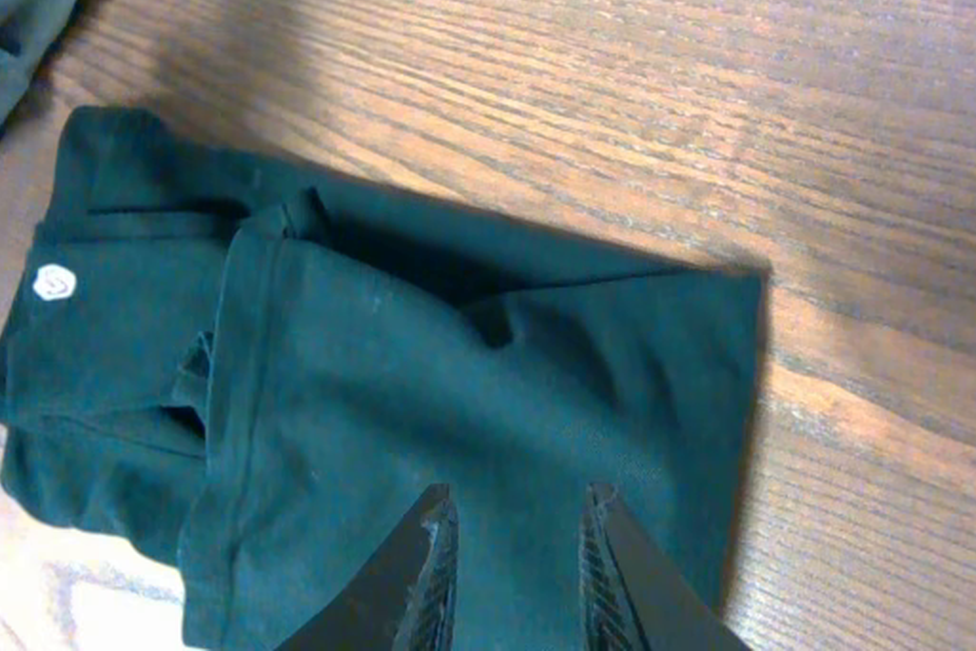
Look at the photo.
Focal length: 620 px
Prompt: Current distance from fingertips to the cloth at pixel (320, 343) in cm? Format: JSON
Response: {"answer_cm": 17.6}

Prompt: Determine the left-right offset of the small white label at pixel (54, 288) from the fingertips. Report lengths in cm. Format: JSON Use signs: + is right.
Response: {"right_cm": -22.7}

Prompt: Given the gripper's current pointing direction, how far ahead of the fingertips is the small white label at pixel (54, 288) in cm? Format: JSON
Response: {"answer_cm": 20.0}

